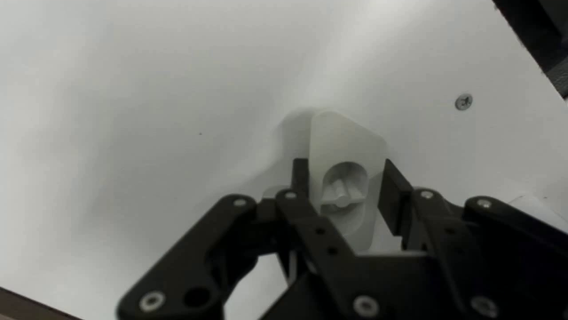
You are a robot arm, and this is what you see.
So how far away from us is the white block @ (346,138) in this picture? (in millimeters) -> The white block @ (346,138) appears at a camera distance of 149 millimetres.
the depth at the spot at pixel (64,20)? (in millimeters) -> The camera is separated from the spot at pixel (64,20) by 126 millimetres.
The spot at pixel (90,290) and the spot at pixel (219,212): which is further from the camera? -> Seen from the camera, of the spot at pixel (90,290) and the spot at pixel (219,212) the further one is the spot at pixel (90,290).
depth from camera for the spot at pixel (245,89)
(in millimeters) -> Along the camera's viewing axis, the spot at pixel (245,89) is 143 millimetres out.
Pick the farther one: the spot at pixel (256,96) or the spot at pixel (309,236). -> Of the spot at pixel (256,96) and the spot at pixel (309,236), the camera is farther from the spot at pixel (256,96).
If I'm looking through this camera, how far away is the spot at pixel (133,253)? (in millimeters) -> From where the picture was taken, the spot at pixel (133,253) is about 190 millimetres away.
